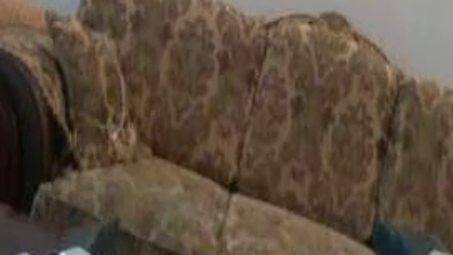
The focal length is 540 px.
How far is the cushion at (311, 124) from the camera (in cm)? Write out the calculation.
True size ≈ 51.4 cm
Endpoints: (252, 113), (386, 139)
Apparent size = √((386 − 252)² + (139 − 113)²) = 136 px
Distance from the camera = focal length × true size ÷ apparent size = 540 × 51.4 ÷ 136 = 204.1 cm
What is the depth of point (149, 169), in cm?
181.2
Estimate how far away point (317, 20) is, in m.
2.233
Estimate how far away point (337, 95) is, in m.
2.061
